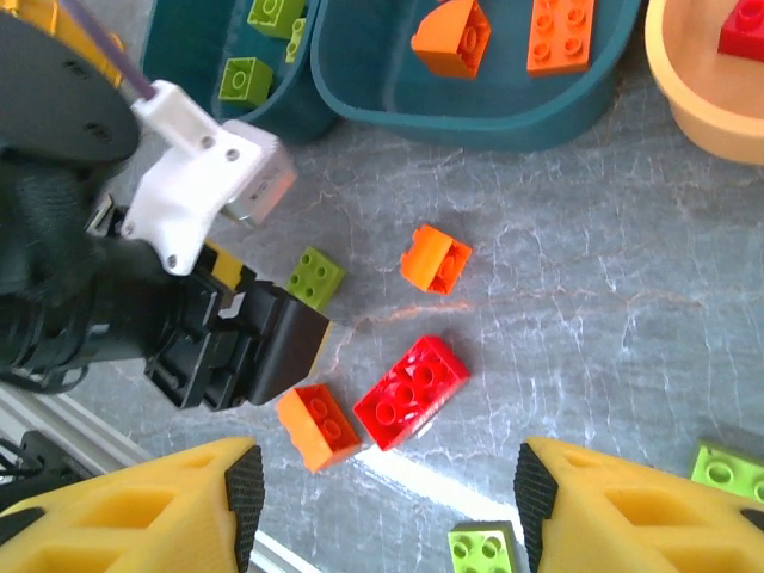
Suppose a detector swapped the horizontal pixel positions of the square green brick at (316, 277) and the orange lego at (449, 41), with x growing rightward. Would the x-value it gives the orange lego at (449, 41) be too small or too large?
Too small.

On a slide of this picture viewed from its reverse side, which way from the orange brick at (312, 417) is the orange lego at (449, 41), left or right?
Left.

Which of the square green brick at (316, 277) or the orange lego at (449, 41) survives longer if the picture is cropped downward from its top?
The square green brick.

